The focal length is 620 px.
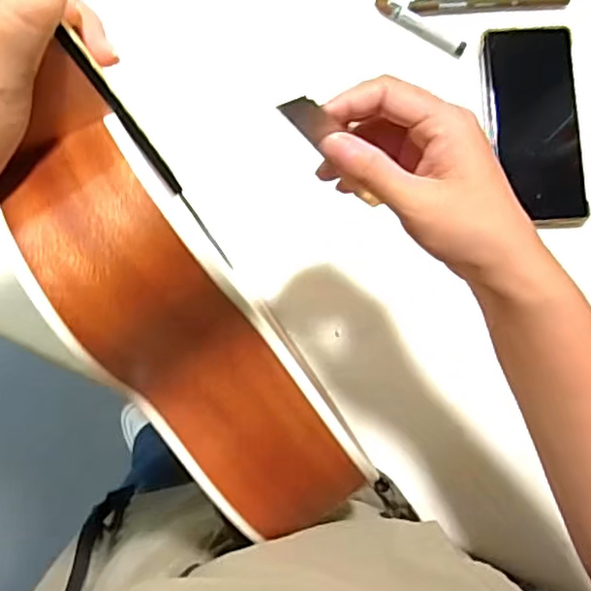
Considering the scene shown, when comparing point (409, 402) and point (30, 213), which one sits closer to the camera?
point (30, 213)

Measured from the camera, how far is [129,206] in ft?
0.714

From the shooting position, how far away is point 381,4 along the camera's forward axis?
1.696ft

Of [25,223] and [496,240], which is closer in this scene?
[25,223]

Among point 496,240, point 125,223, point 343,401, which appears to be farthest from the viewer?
point 343,401

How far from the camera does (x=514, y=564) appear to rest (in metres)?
0.489

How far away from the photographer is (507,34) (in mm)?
521

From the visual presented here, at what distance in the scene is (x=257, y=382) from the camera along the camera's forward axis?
29.4 centimetres

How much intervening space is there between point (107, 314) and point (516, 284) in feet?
0.600

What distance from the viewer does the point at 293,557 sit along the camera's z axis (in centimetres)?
29.6

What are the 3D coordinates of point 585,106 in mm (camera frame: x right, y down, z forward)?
(241, -159, 531)

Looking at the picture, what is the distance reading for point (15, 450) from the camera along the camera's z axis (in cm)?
116.8

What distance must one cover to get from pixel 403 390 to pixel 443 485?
0.252 ft

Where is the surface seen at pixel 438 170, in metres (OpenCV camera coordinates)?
(0.067, -0.059, 0.295)

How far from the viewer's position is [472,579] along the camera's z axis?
0.862 ft

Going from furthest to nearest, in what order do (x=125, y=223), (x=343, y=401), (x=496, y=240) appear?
(x=343, y=401) > (x=496, y=240) > (x=125, y=223)

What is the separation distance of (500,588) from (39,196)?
0.232 metres

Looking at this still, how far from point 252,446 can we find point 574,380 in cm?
15.6

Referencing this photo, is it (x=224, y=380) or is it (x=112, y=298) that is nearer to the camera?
(x=112, y=298)

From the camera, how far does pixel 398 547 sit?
0.303m

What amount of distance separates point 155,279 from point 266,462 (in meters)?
0.125

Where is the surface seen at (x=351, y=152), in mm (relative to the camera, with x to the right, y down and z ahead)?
(27, -70, 305)

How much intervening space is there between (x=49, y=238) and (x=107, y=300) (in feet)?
0.099
